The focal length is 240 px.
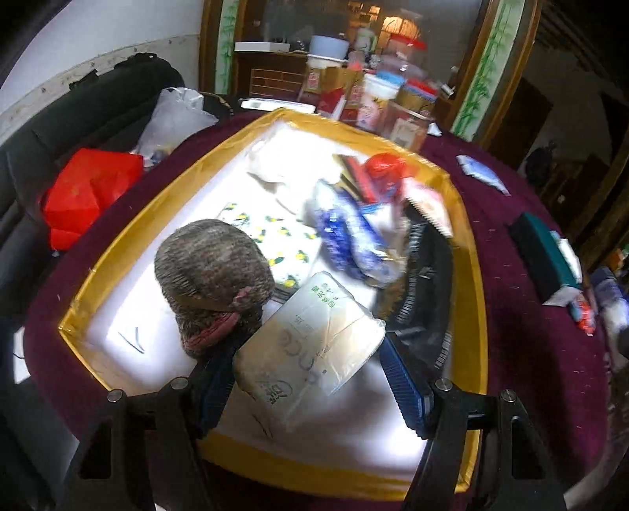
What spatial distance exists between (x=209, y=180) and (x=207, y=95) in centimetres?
129.1

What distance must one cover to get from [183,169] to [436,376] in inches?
11.00

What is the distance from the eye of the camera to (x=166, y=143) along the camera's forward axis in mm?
659

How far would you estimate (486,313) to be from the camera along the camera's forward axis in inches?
7.30

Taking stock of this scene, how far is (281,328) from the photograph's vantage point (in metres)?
0.10

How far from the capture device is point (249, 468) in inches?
3.55

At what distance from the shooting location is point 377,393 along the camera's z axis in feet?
0.42

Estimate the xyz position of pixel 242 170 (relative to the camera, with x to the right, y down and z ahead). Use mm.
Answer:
(-61, -89, 195)

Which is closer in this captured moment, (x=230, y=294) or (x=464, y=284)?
(x=230, y=294)

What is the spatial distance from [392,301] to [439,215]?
11.3 cm

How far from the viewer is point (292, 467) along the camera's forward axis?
95 mm

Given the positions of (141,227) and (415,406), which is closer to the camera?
(415,406)

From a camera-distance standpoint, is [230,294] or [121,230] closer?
[230,294]

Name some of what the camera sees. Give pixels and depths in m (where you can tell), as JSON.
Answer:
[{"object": "clear-wrapped white tissue pack", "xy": [311, 346]}, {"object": "yellow-rimmed white tray", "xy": [470, 299], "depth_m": 0.148}, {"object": "mottled grey-brown knitted hat", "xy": [214, 279]}]

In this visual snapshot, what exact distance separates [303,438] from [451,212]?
0.776ft

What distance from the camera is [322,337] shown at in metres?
0.10

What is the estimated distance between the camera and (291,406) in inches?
3.38

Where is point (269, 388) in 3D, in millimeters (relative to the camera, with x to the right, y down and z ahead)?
(-17, 48, 89)
